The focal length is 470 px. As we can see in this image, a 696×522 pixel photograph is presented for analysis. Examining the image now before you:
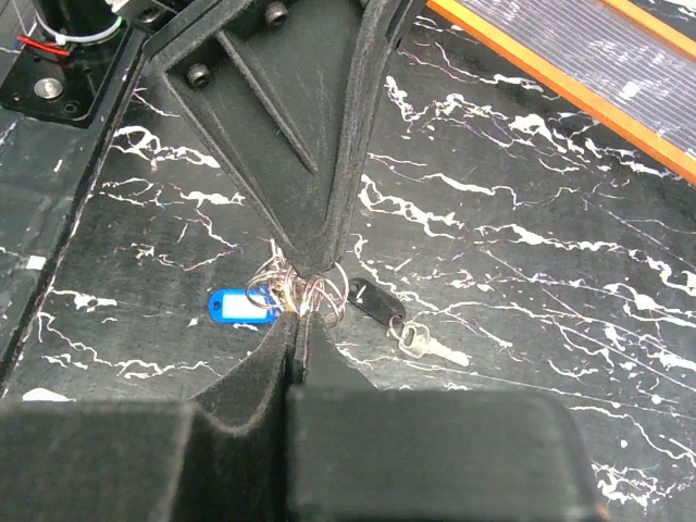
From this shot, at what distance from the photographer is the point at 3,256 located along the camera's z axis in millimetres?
302

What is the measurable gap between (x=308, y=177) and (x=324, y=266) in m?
0.030

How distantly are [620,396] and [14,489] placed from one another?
40.9 cm

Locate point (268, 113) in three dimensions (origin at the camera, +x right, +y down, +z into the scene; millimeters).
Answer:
(-25, -46, 146)

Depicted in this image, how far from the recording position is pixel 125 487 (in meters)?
0.029

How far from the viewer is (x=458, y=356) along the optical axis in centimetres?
34.2

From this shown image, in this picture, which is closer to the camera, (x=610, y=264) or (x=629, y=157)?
(x=610, y=264)

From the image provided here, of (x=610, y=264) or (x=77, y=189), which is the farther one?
(x=610, y=264)

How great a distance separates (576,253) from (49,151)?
429mm

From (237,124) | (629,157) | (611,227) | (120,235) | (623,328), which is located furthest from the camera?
(629,157)

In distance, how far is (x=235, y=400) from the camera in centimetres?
7.7

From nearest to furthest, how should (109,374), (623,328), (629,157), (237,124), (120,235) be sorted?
(237,124) < (109,374) < (120,235) < (623,328) < (629,157)

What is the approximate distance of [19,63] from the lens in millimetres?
358

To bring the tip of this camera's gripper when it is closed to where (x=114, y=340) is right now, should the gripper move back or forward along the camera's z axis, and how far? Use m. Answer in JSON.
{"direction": "forward", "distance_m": 0.146}

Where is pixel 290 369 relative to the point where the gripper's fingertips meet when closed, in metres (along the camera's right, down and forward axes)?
(0.004, 0.003, -0.052)

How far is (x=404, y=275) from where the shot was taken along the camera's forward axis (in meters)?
0.362

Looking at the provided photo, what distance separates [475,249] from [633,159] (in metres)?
0.213

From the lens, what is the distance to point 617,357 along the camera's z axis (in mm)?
373

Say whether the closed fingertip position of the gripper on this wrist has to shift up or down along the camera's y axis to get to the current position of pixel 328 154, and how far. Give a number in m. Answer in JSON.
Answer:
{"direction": "up", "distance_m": 0.052}

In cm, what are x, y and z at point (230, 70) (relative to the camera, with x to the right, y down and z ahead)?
(-3.6, -5.8, 14.3)

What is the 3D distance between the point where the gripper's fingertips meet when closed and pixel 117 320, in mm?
205

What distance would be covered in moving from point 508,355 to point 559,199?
16.1cm

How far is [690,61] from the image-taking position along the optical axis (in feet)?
1.758

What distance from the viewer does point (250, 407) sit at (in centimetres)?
7.4

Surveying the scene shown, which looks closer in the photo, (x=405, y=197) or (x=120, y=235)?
(x=120, y=235)

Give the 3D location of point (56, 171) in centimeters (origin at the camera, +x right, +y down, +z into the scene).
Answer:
(-21.6, -6.6, 33.6)

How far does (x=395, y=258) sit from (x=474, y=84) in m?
0.215
